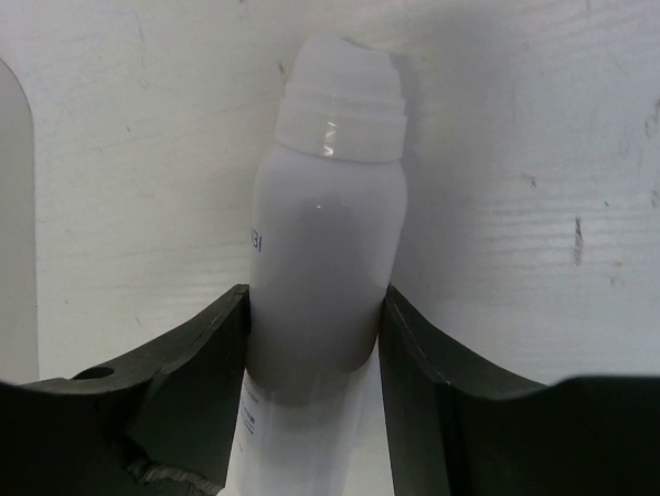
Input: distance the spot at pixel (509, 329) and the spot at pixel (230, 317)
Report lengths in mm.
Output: around 95 mm
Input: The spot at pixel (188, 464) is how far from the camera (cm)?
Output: around 8.2 cm
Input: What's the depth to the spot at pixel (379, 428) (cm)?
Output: around 17.8 cm
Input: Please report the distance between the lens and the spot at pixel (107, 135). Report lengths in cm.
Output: around 15.9 cm
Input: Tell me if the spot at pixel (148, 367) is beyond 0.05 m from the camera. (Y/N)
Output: Y
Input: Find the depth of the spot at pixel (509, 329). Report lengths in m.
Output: around 0.147 m
